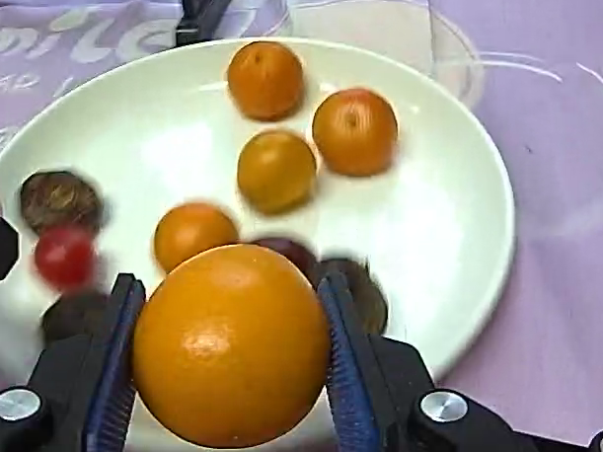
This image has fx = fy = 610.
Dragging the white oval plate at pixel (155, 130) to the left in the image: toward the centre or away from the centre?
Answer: away from the centre
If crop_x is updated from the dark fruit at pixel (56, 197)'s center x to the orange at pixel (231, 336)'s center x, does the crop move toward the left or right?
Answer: right
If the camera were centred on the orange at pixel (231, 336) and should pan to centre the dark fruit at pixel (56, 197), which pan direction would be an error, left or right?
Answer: right
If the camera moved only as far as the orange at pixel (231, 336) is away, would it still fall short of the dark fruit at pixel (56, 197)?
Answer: yes
